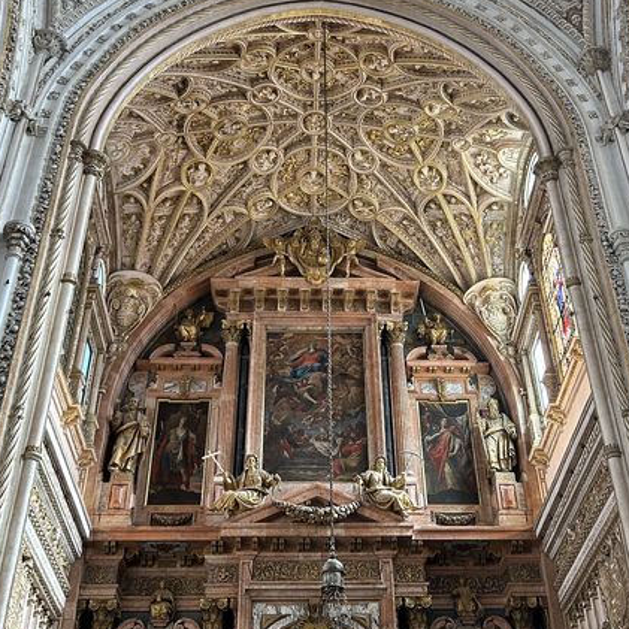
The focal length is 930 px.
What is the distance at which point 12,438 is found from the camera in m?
9.22

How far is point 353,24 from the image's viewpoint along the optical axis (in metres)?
15.8

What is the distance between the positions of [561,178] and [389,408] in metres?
6.98

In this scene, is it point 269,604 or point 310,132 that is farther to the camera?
point 310,132

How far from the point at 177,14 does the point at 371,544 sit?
8.87 meters

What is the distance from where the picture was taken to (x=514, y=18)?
13.9 m

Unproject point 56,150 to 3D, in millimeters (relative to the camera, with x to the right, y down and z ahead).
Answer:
(-3250, -2068, 11898)

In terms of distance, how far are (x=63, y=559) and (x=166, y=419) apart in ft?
12.5

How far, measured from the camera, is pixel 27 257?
1056cm

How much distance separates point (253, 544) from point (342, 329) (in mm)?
5261

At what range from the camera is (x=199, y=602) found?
1534cm

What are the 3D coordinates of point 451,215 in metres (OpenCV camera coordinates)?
(2.74, -1.96, 18.53)

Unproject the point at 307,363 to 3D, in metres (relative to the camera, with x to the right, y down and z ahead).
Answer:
(-0.14, 0.98, 18.46)

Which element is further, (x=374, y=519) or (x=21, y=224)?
(x=374, y=519)

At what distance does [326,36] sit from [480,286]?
5817mm

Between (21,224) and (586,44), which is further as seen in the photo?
(586,44)

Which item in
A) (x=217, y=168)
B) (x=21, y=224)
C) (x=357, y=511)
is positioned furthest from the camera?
(x=217, y=168)

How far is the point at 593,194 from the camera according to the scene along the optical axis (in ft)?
37.6

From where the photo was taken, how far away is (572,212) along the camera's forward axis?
11.8 m

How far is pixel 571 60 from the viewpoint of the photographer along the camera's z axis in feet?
43.1

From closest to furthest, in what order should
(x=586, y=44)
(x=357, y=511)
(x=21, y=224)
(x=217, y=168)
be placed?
1. (x=21, y=224)
2. (x=586, y=44)
3. (x=357, y=511)
4. (x=217, y=168)

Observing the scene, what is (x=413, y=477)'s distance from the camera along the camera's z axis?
16800 mm

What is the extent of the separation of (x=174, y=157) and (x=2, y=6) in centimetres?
601
